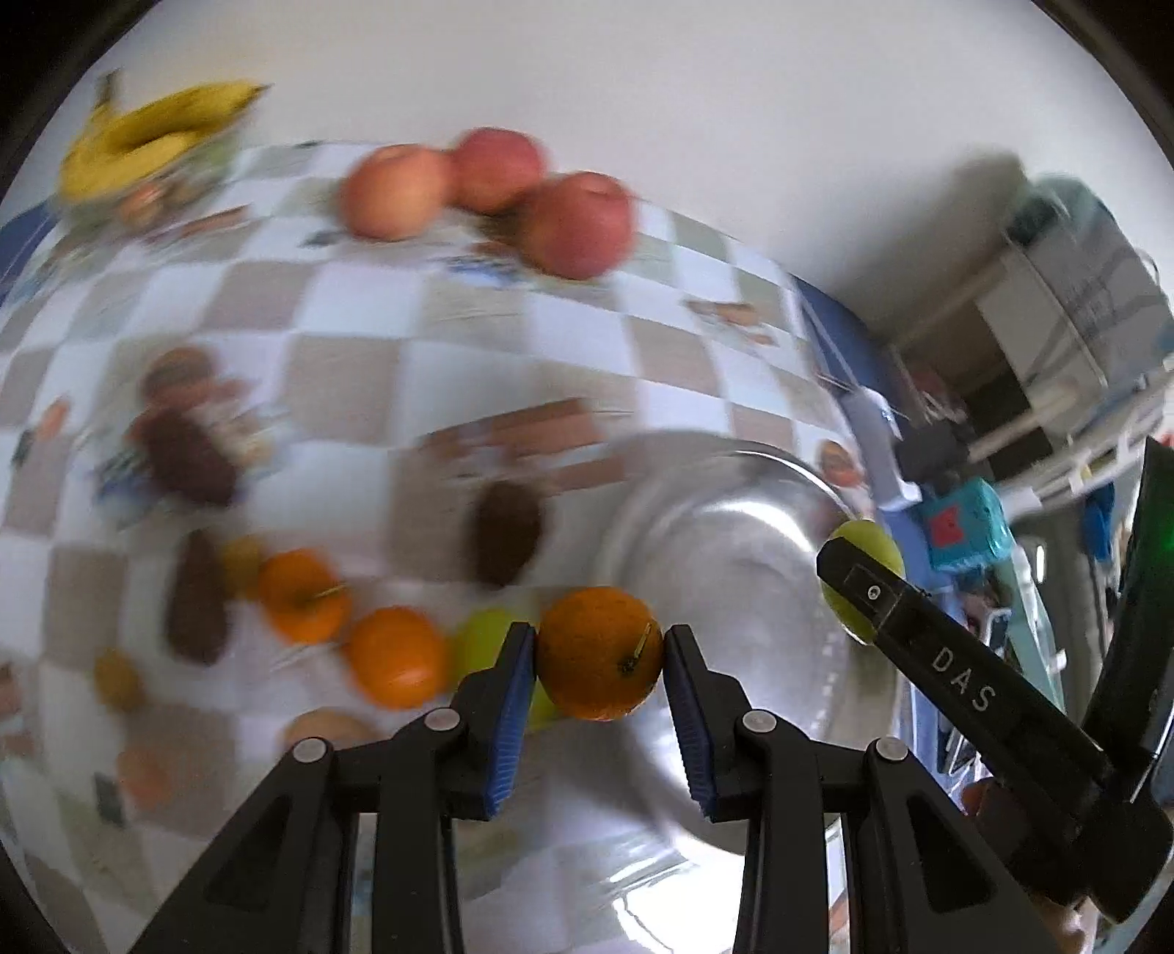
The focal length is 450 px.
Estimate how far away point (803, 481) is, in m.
0.266
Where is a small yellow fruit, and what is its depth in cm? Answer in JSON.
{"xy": [866, 534], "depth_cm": 15.4}
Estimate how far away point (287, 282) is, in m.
0.190
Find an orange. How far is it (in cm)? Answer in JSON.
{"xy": [601, 643], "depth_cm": 10.4}
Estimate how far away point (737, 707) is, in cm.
8.0
